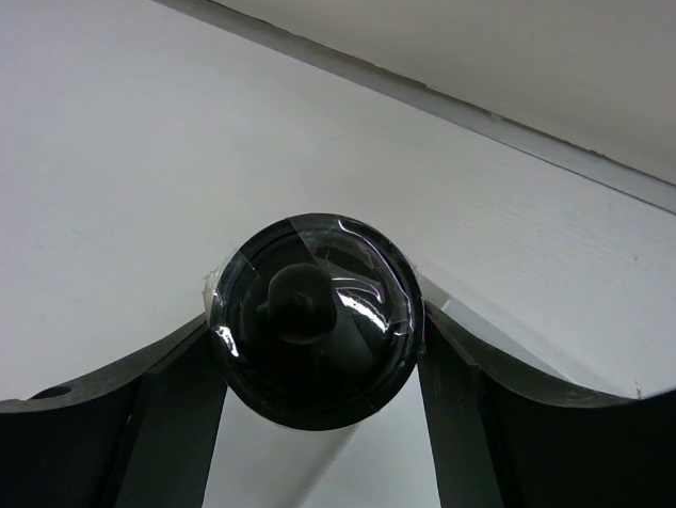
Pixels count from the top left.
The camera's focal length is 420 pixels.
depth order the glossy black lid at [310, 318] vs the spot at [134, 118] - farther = spot at [134, 118]
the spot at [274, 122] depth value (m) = 0.291
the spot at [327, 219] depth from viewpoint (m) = 0.126
